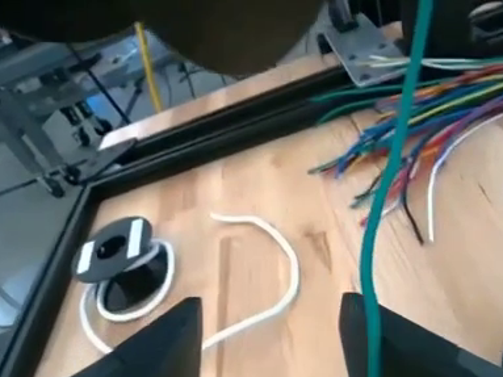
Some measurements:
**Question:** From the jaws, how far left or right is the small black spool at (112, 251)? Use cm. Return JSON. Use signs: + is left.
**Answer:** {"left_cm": 10.7}

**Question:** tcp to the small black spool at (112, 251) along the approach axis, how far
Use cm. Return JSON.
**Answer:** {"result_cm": 20.9}

